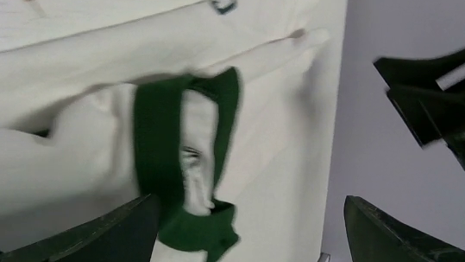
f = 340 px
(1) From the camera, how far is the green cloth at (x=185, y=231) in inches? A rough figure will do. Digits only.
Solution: 9
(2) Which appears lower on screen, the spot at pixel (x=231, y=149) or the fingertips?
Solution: the fingertips
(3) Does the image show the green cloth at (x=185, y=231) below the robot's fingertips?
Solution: yes
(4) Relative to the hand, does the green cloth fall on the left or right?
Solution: left
